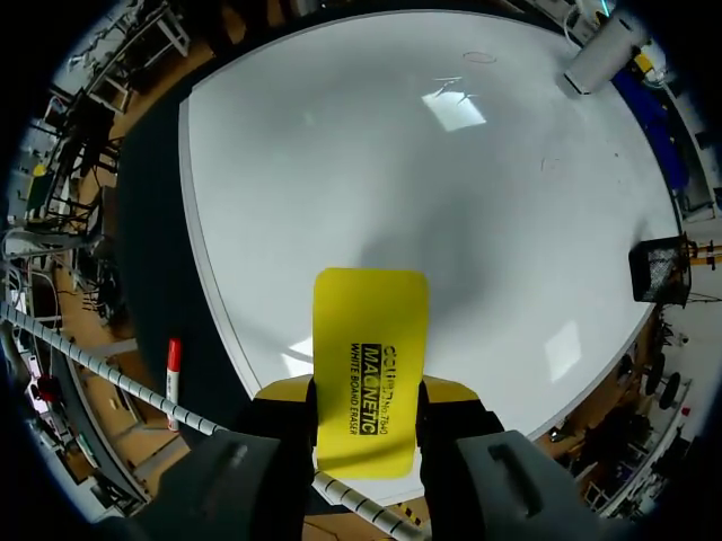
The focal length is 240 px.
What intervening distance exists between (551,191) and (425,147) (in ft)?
0.439

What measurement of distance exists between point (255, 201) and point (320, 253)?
0.248ft

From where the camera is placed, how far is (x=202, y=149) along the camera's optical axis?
0.183 meters

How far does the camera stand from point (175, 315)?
0.184m

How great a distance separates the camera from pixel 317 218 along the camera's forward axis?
0.177 metres

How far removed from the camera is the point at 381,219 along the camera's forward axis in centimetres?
17.5

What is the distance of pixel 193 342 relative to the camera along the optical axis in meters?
0.183

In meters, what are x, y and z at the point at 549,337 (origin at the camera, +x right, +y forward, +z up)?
(0.171, 0.168, -0.058)

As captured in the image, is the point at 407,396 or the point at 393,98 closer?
the point at 407,396

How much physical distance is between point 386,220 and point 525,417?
9.21 inches

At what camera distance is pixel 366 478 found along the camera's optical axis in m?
0.081

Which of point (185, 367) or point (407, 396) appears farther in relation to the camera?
point (185, 367)

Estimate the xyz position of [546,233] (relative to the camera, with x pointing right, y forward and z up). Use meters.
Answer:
(0.165, 0.170, 0.038)

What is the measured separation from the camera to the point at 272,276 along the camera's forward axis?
177 mm

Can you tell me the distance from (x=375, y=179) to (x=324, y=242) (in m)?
0.063

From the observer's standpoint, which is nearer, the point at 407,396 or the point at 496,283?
the point at 407,396

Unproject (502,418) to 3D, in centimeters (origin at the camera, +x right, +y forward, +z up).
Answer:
(12.9, 16.9, -13.6)

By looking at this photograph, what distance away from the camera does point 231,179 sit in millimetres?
181

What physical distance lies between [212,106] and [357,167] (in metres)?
0.213

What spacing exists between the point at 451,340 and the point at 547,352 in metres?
0.107

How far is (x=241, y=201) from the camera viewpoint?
180mm
